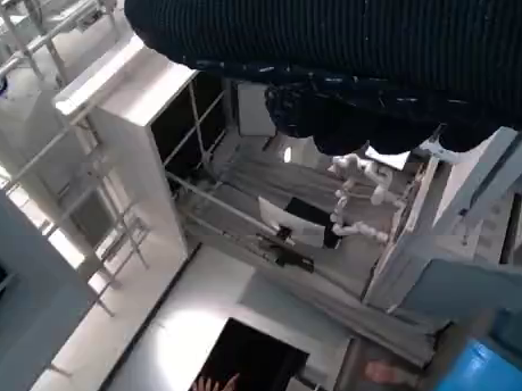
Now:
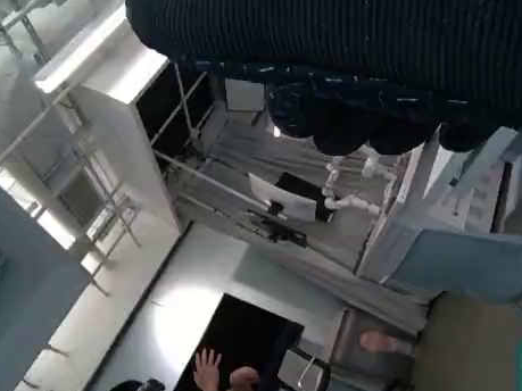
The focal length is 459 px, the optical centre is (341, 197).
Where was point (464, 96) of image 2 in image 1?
on the gripper
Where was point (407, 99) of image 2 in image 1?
on the gripper
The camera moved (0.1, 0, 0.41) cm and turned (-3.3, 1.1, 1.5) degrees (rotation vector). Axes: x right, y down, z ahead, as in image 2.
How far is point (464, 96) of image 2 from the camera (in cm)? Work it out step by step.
Match in image 1: it moves with the camera, so can't triangulate
Estimated depth: about 7.3 cm
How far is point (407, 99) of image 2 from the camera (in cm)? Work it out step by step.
Match in image 1: it moves with the camera, so can't triangulate
Estimated depth: about 7.8 cm
